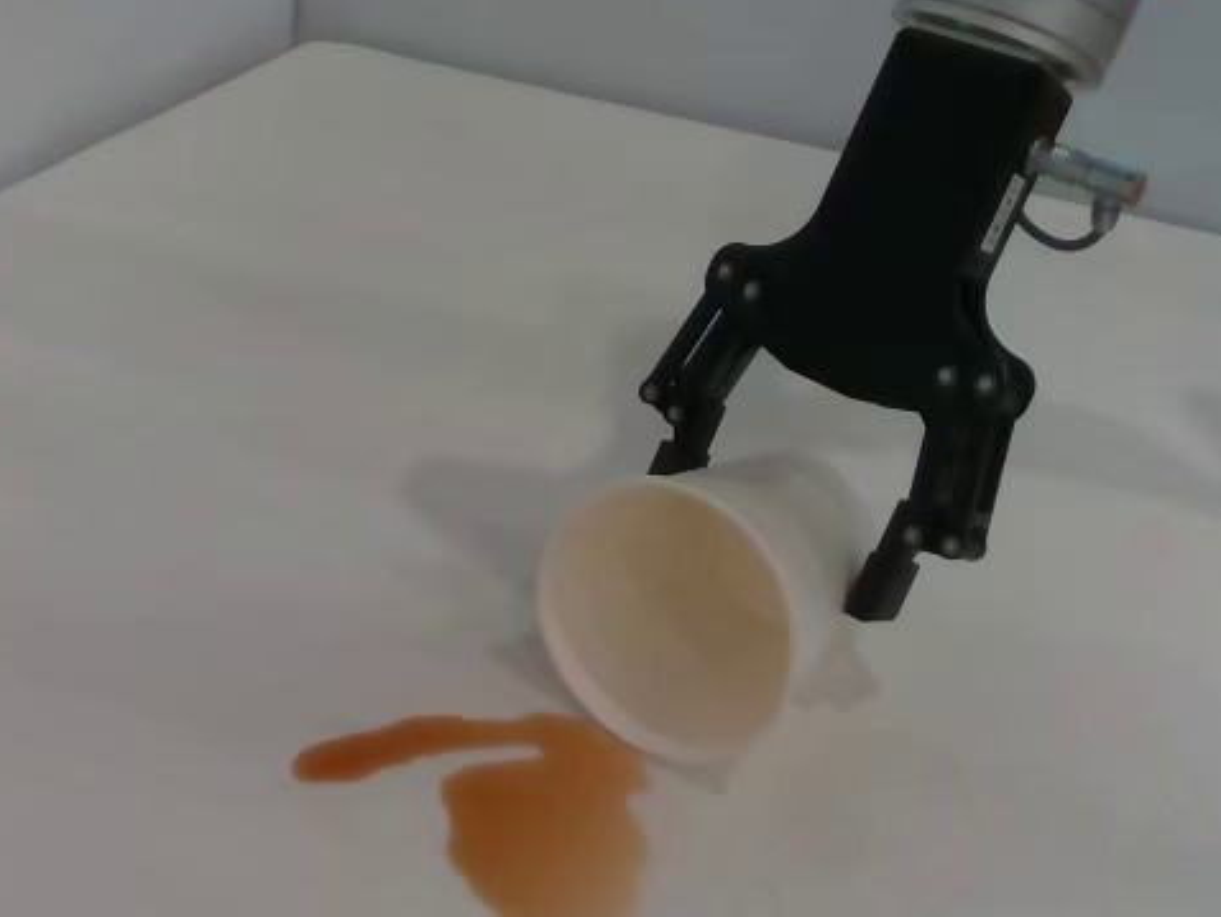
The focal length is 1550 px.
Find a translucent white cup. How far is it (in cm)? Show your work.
Pixel: (693, 591)
Opposite edges: (547, 646), (846, 591)
Apparent size = sqrt((846 - 547)^2 + (646 - 591)^2) = 304 px
Real size: about 8.0 cm
Distance from the camera = focal length * real size / apparent size = 1550 * 8.0 / 304 = 40.8 cm
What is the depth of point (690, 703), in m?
0.406
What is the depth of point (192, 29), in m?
0.831
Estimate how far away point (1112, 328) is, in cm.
71.0
